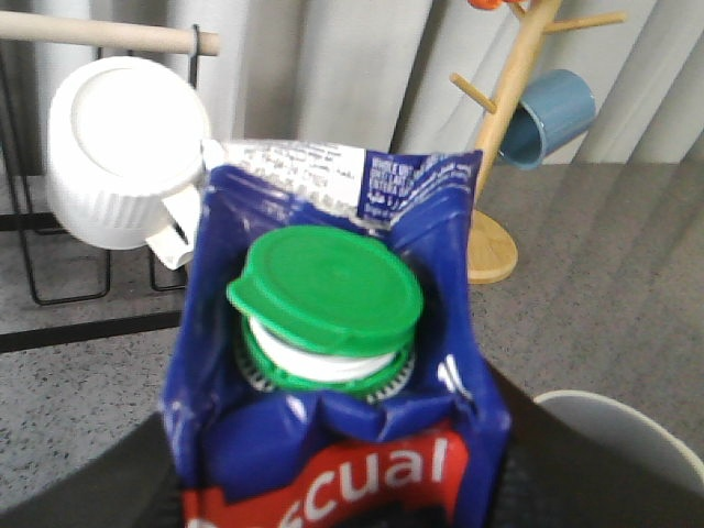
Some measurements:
**Question:** Camera distance of the spot at pixel [295, 23] (inches)? Answer in JSON.
**Answer:** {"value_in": 21}

**Question:** Camera distance of the spot at pixel [623, 410] (inches)? Answer in JSON.
**Answer:** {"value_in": 10}

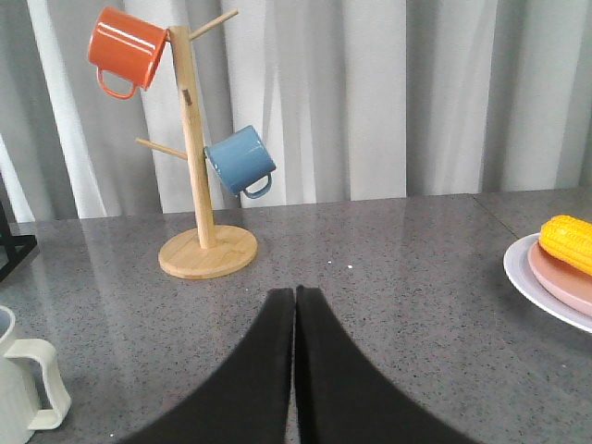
**Question:** Camera distance of the spot at pixel [558, 87] (inches)? Answer in JSON.
**Answer:** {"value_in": 28}

**Question:** Camera distance of the spot at pixel [376, 145] (inches)? Answer in JSON.
**Answer:** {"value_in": 29}

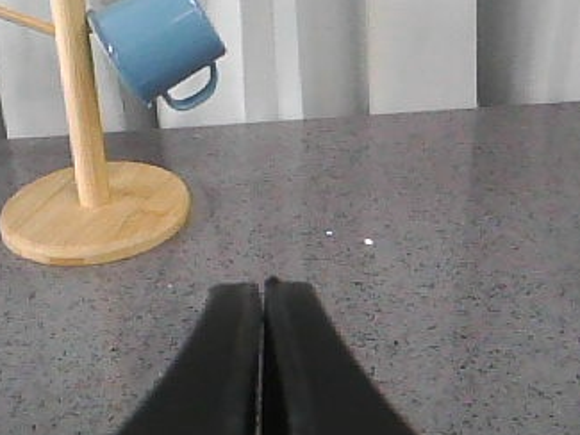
**Question:** Camera distance of the spot at pixel [229, 198] (inches)? Answer in JSON.
**Answer:** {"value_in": 25}

**Question:** Camera distance of the spot at pixel [441, 339] (inches)? Answer in JSON.
**Answer:** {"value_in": 19}

